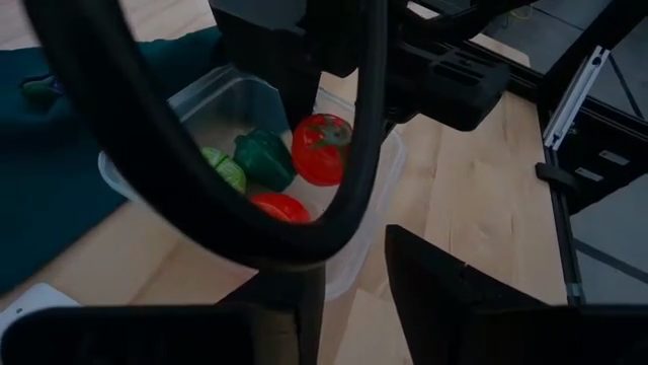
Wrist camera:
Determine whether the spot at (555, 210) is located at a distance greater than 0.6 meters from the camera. No.
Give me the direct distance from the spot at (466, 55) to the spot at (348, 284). 0.138 meters.
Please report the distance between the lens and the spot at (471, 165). 0.394 meters.
